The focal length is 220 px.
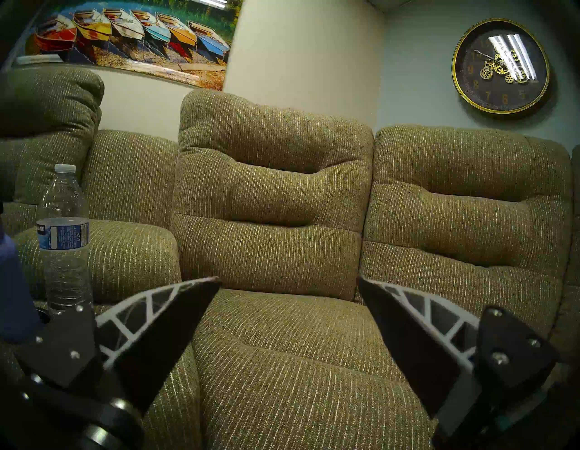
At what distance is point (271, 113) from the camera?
74.5 cm

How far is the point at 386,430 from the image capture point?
21.2 cm

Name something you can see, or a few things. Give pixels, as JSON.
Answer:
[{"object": "round clock", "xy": [500, 65]}]

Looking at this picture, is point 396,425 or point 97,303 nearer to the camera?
point 396,425

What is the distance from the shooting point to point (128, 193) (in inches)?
25.62

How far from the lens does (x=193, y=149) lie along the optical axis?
69.3cm

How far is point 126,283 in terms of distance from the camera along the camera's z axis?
30.5 centimetres

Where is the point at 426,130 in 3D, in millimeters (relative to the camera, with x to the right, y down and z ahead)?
(493, -318, 716)

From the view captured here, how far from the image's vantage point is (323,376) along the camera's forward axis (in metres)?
0.30

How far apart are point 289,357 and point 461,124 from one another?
1.43 m

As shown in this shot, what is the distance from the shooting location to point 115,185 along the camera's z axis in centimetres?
63.1

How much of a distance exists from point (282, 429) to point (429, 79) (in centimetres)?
177.8

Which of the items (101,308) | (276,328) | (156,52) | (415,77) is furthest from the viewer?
(415,77)

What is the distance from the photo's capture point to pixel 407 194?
2.257 feet

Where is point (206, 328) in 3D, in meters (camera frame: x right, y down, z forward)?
(-0.144, 0.193, 0.379)

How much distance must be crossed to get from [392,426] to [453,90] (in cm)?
158.5

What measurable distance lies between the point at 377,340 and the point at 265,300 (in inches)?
10.49

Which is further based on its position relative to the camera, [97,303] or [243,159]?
[243,159]
